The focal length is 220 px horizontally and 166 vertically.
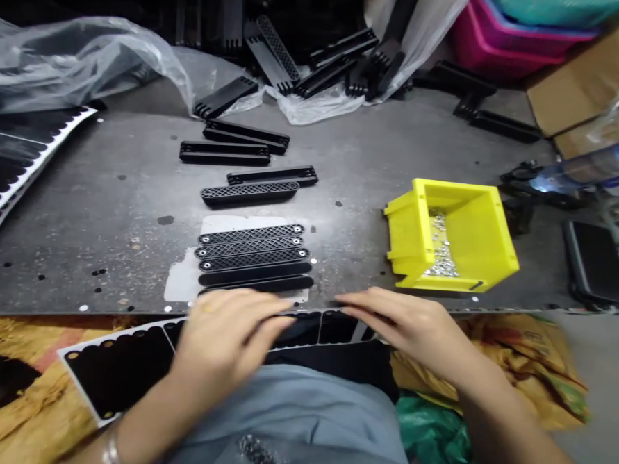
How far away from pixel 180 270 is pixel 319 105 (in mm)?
428

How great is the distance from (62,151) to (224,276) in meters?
0.336

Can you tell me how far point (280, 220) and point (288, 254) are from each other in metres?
0.076

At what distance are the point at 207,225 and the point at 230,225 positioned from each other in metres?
0.031

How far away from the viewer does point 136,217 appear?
26.3 cm

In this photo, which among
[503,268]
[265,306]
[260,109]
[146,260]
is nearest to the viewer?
[265,306]

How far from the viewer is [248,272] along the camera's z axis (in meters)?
0.253

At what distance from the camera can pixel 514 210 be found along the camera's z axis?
17.26 inches

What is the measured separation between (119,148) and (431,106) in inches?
22.86

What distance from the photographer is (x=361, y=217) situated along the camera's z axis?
1.180 ft

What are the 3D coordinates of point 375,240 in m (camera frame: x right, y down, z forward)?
(0.095, 0.018, 0.355)

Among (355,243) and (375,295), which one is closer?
(375,295)

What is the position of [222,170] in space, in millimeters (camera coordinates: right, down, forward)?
(-136, -125, 322)

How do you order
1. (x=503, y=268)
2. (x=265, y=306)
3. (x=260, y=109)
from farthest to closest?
(x=260, y=109) > (x=503, y=268) > (x=265, y=306)

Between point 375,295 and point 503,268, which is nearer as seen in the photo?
point 375,295

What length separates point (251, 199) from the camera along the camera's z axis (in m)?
0.305

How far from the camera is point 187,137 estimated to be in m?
0.317

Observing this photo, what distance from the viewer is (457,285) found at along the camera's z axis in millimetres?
325

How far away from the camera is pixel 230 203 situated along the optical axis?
0.994 feet

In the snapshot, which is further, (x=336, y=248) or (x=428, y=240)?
(x=336, y=248)

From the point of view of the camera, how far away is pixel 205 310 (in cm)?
17.6

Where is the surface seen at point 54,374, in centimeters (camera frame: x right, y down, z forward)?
(-31.2, 23.3, 22.2)

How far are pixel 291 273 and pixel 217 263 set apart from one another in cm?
9.0
